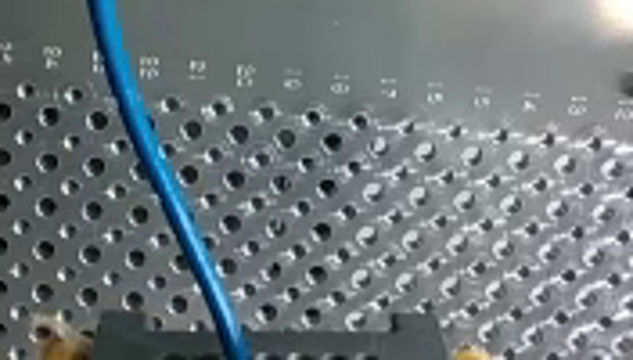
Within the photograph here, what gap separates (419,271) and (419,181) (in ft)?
0.14

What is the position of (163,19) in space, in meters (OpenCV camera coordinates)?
(-0.062, -0.065, 0.440)

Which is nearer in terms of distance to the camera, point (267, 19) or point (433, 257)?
point (267, 19)

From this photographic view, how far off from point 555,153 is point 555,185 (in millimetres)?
14

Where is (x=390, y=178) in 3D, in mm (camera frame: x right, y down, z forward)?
(31, -1, 464)

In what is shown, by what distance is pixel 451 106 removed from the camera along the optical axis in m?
0.46

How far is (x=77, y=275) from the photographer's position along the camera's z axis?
46.7cm

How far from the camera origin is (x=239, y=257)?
1.542 feet

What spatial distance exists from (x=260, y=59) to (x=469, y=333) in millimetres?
154

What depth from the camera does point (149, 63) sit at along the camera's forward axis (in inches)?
17.50

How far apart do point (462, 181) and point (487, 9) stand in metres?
0.07

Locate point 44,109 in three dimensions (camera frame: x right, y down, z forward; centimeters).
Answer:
(-11.3, -2.9, 44.8)

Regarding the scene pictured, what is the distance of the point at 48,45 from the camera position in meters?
0.44

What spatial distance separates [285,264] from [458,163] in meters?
0.09

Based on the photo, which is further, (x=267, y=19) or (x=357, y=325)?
(x=357, y=325)

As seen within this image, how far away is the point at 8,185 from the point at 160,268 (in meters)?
0.07

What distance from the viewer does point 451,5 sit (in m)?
0.45

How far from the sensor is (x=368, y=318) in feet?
1.58

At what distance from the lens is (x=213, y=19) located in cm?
44.1

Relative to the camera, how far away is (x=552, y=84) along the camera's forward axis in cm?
45.7
